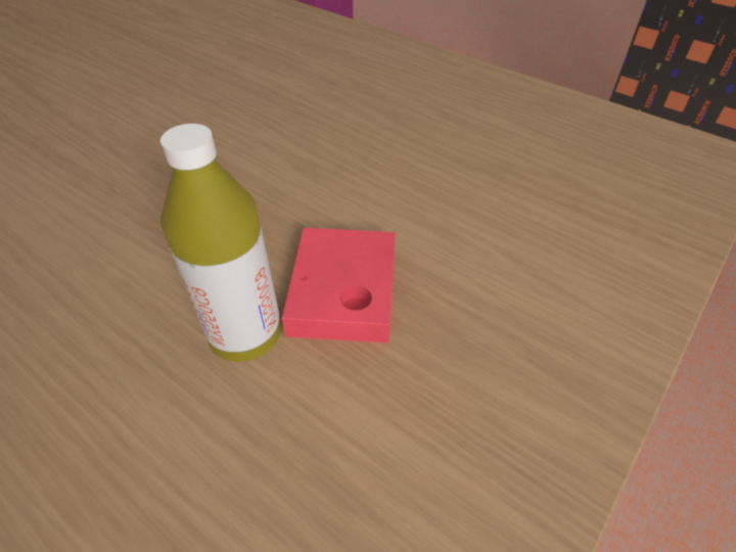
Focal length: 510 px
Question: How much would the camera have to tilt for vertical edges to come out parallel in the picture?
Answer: about 48 degrees

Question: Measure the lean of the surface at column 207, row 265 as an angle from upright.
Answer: about 1 degree

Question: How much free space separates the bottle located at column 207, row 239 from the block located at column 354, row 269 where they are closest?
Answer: about 5 mm

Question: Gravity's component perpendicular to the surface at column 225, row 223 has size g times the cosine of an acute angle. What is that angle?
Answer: about 64 degrees

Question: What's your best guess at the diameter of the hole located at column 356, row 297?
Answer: about 28 mm

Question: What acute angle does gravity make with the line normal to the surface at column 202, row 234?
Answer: about 64 degrees

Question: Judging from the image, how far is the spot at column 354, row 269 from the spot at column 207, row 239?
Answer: about 166 mm

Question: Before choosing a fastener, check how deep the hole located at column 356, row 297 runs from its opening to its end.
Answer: about 16 mm

